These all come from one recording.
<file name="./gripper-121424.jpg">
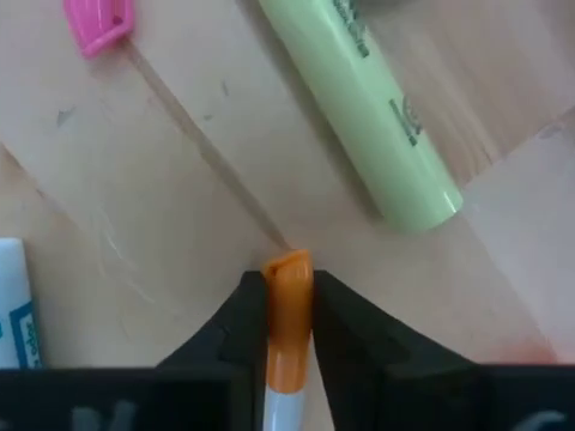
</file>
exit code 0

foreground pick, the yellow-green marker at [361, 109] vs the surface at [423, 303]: the yellow-green marker at [361, 109]
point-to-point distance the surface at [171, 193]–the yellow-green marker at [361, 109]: 5.0cm
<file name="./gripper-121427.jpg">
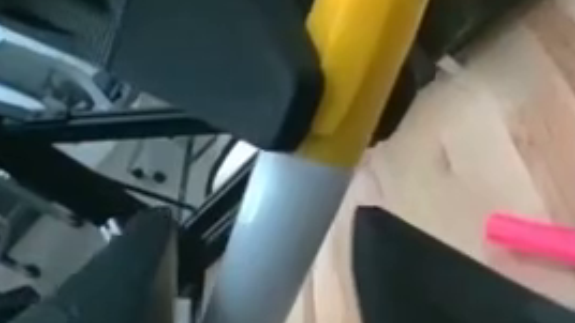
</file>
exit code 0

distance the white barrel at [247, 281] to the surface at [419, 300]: 2.6cm
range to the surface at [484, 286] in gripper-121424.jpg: 11.4cm
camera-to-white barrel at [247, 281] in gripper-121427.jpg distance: 9.9cm
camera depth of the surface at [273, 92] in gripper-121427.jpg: 8.3cm
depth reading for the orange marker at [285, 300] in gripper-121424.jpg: 9.5cm
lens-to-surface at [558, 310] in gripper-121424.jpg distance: 11.8cm
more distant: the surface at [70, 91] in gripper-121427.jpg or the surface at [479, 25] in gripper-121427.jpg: the surface at [70, 91] in gripper-121427.jpg
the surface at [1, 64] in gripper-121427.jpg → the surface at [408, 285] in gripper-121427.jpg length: 373.6cm
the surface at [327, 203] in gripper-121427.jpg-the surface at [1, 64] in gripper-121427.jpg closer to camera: the surface at [327, 203] in gripper-121427.jpg
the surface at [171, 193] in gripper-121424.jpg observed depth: 9.8cm
